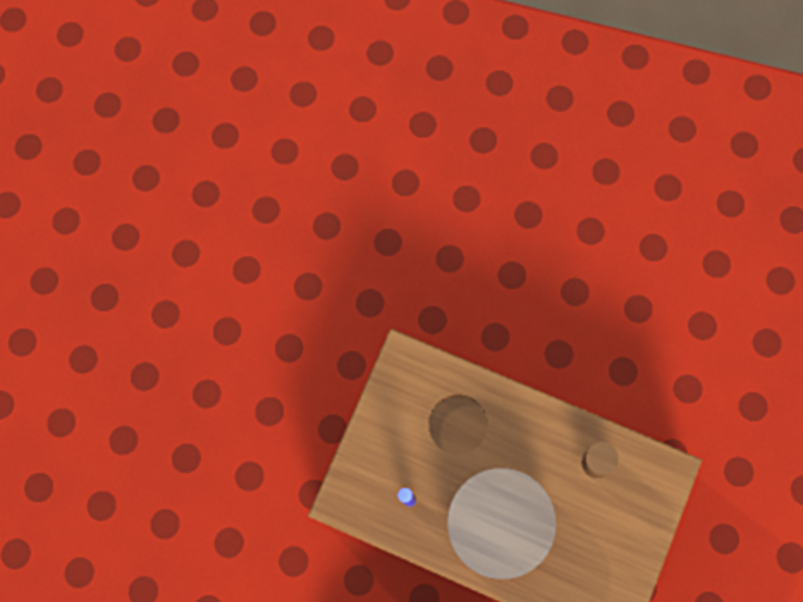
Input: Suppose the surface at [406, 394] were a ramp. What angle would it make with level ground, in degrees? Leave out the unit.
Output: 0
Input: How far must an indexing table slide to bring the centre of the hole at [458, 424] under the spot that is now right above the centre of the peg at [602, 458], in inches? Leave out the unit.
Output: 1.8
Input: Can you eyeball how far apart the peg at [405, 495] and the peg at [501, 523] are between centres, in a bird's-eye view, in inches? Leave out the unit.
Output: 1.2
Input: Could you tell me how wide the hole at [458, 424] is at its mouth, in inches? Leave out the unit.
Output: 0.8
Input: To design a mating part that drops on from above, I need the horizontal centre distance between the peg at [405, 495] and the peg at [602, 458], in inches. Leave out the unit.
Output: 2.4
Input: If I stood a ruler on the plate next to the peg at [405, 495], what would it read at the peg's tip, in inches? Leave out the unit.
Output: 1.2
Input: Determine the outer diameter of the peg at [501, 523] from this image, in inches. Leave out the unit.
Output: 1.3
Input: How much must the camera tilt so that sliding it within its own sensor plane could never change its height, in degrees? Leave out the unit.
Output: 12
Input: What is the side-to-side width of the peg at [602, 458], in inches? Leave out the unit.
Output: 0.4
